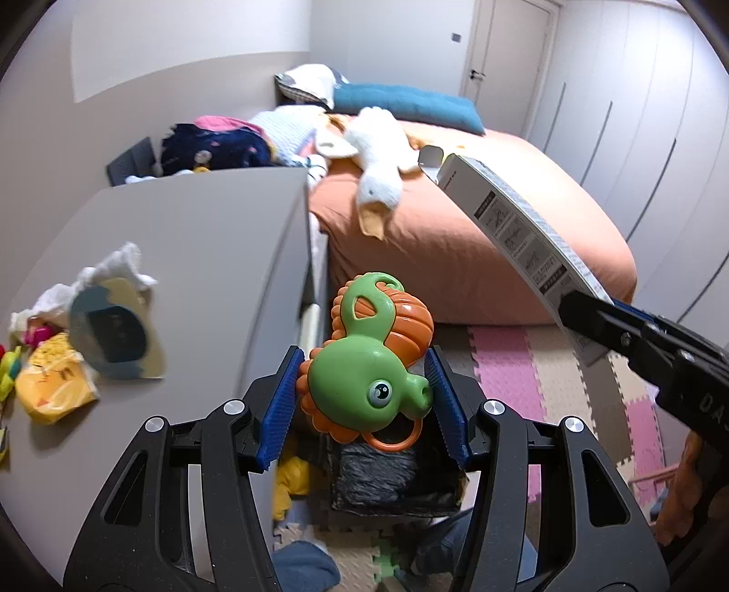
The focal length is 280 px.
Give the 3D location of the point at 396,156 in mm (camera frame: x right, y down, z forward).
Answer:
(114, -502, 975)

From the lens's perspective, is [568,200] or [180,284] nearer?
[180,284]

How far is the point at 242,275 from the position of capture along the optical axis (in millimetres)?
244

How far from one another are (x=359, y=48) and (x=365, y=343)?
3.055 meters

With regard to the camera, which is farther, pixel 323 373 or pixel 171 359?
pixel 171 359

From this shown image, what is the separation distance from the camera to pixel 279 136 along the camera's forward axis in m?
0.827

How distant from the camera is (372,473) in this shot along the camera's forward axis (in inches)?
28.22

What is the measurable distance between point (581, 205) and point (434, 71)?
2.147m

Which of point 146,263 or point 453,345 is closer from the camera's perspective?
point 146,263

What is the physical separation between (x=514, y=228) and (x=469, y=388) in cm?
8.7

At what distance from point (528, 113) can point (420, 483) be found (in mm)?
3642

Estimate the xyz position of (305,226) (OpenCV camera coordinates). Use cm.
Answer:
(-9.9, -10.5, 45.3)

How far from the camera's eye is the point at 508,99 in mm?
2351

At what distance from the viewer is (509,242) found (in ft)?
0.425

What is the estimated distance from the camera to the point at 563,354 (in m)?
1.070

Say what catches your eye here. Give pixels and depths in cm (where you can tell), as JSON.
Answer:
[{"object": "teal pillow", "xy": [410, 104], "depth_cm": 159.5}, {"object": "yellow wrapper", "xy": [54, 382]}, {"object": "white goose plush", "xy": [378, 159], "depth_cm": 90.8}, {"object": "orange bed", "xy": [440, 258], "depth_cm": 86.8}, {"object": "black bag", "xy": [392, 478], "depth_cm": 70.8}]

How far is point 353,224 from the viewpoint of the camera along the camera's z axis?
31.94 inches

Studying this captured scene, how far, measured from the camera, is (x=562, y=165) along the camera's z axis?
212.7 cm
